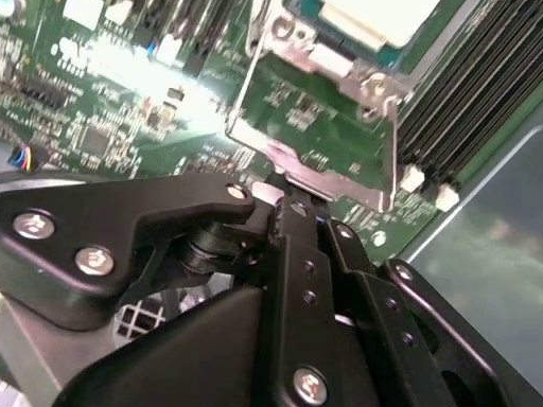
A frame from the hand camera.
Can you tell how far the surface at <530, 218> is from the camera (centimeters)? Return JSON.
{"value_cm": 18.6}
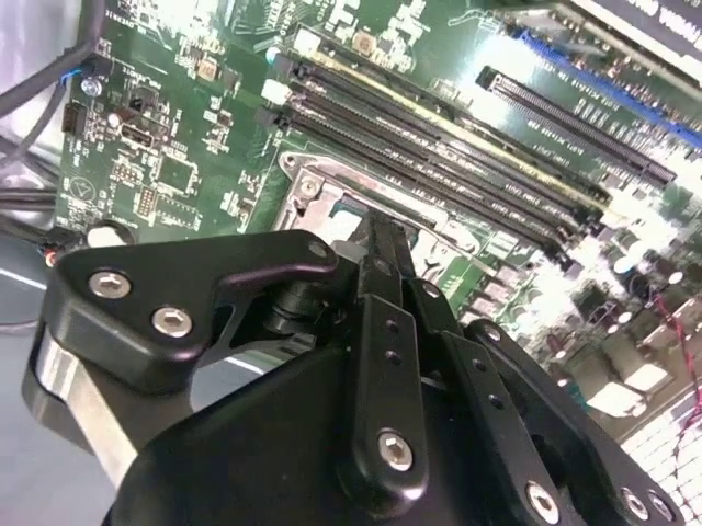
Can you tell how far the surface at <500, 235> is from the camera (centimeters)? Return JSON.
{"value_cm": 20.8}
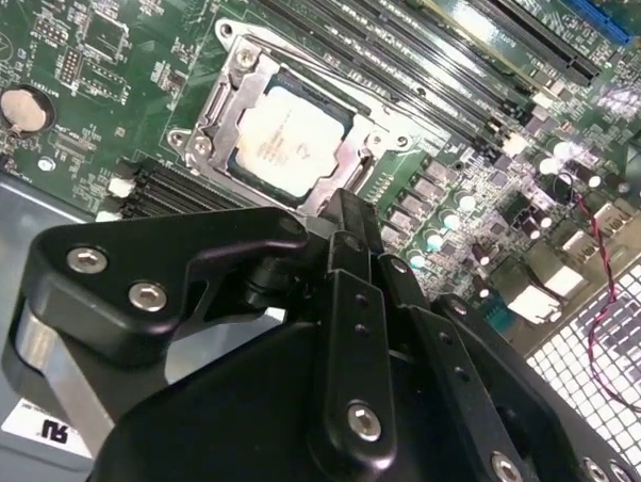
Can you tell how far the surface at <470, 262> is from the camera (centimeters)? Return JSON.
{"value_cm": 24.1}
